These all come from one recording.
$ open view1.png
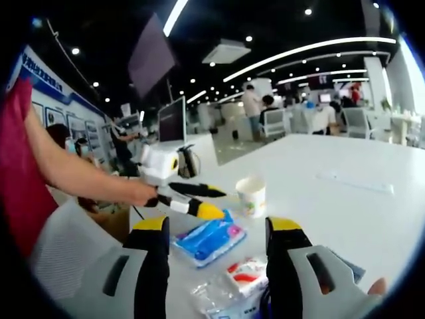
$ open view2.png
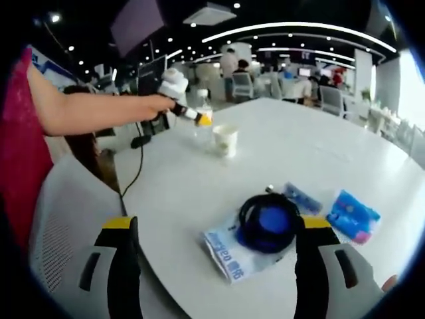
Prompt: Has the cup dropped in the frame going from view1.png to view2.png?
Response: no

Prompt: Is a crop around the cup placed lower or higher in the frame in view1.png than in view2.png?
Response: lower

